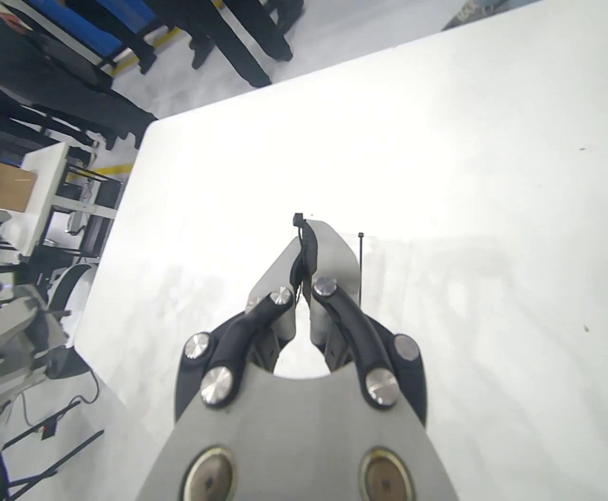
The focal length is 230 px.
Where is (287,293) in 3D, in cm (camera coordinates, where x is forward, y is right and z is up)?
(8.2, -0.8, -2.1)

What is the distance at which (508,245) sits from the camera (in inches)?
7.16

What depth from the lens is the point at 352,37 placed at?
1036 millimetres

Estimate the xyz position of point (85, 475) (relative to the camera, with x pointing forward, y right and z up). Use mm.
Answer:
(1631, -1805, -1893)

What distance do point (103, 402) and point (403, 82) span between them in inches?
105.39

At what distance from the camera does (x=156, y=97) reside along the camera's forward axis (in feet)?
6.093

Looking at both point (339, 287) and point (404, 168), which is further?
point (404, 168)

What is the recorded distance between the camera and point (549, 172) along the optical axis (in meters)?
0.175

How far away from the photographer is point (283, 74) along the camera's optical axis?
3.886 feet

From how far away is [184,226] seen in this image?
38.4 centimetres

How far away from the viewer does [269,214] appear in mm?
300

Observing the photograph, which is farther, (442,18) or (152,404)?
(442,18)

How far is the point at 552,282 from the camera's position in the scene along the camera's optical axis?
16.7 cm

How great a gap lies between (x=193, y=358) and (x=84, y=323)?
0.657m

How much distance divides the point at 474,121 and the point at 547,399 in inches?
9.37

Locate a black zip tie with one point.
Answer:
(299, 221)

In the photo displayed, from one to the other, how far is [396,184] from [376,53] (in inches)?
7.16

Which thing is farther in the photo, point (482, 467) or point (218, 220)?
point (218, 220)
